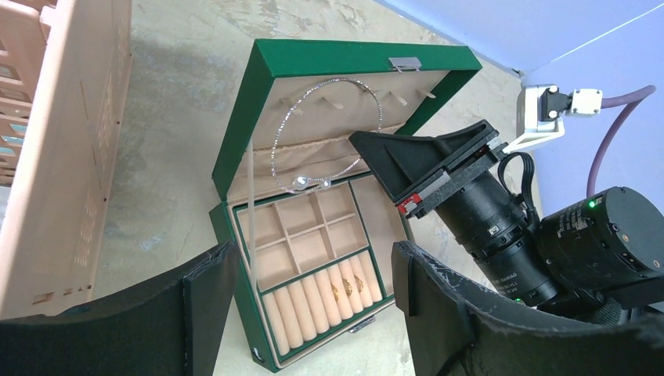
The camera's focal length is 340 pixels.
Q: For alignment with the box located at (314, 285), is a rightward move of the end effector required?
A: No
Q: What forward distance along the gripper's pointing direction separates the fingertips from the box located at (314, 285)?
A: 8.7cm
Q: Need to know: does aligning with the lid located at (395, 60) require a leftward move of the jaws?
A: No
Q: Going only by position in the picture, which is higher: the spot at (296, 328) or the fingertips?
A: The fingertips
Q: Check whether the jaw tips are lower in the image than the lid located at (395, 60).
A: Yes
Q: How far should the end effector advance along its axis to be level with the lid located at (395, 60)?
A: 15.8cm
